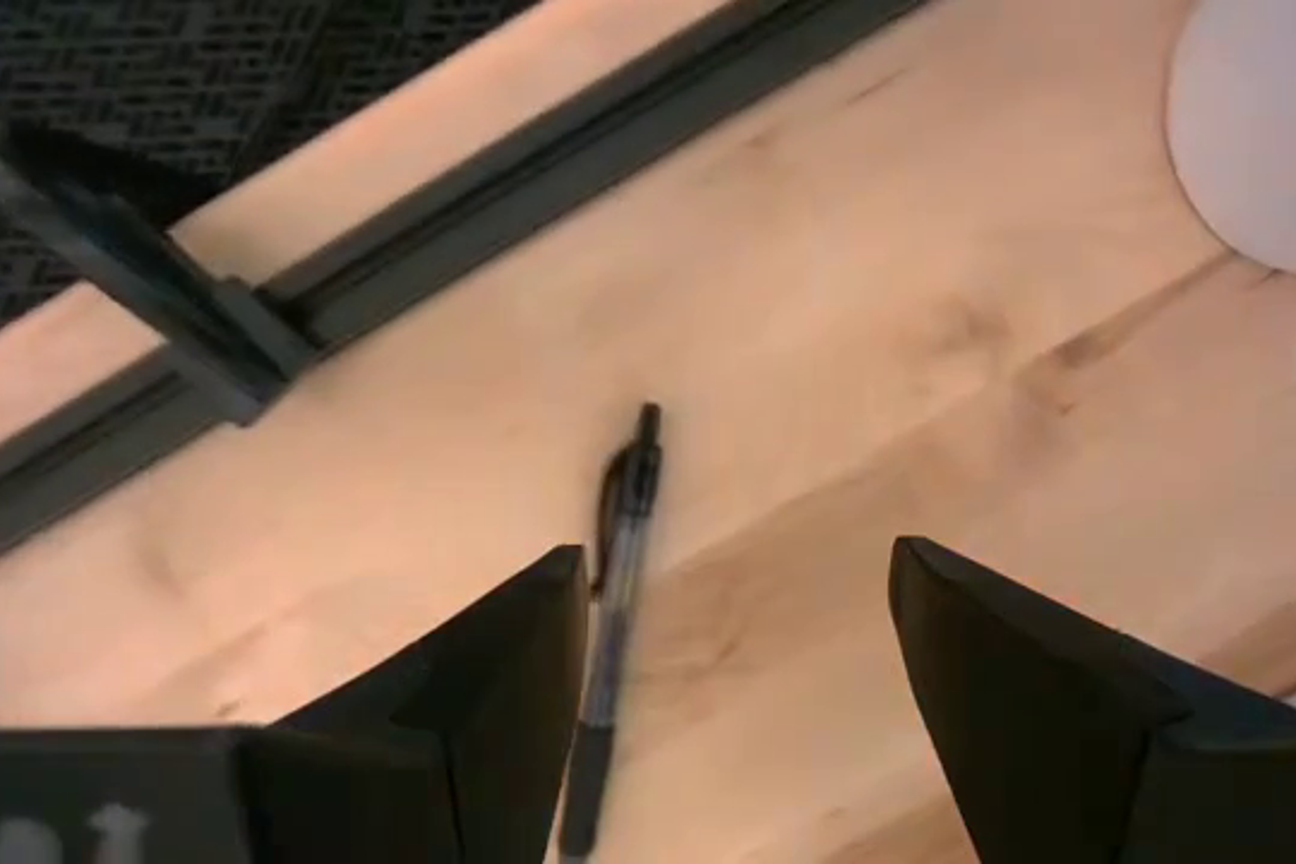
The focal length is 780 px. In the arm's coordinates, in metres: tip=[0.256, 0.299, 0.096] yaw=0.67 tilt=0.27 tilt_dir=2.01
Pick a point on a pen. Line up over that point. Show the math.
Pen: pixel (627, 493)
Going straight down, the gripper lands at: (682, 478)
Gap right in the image: about -0.015 m
Gap up in the image: about -0.004 m
Image right, in the arm's axes = (cos(yaw), sin(yaw)) = (cos(0.67), sin(0.67)) = (0.784, 0.621)
Image up, in the arm's axes = (-sin(yaw), cos(yaw)) = (-0.621, 0.784)
Move = gap right * image right + gap up * image up = -0.015 * (0.784, 0.621) + (-0.004) * (-0.621, 0.784) = (-0.009, -0.012) m
New position = tip + move = (0.256, 0.299) + (-0.009, -0.012) = (0.247, 0.287) m
Length of the move = sqrt((-0.009)^2 + (-0.012)^2) = 0.015 m
Lined up before moving (within 0.02 m)? 0.015 < 0.02, so yes
